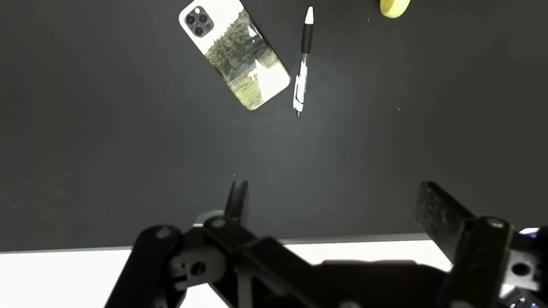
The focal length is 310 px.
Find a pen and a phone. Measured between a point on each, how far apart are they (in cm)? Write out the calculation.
Pen: at (309, 19), depth ~ 38.5 cm
Phone: at (215, 22), depth ~ 38.2 cm
Gap across the image ~ 11.4 cm
Depth gap = 38.5 - 38.2 = 0.3 cm
Distance = sqrt(gap across the image**2 + depth gap**2) = sqrt(11.4**2 + 0.3**2) = 11.4 cm
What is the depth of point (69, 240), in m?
0.530
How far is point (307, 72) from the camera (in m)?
0.416
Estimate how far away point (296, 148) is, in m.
0.463
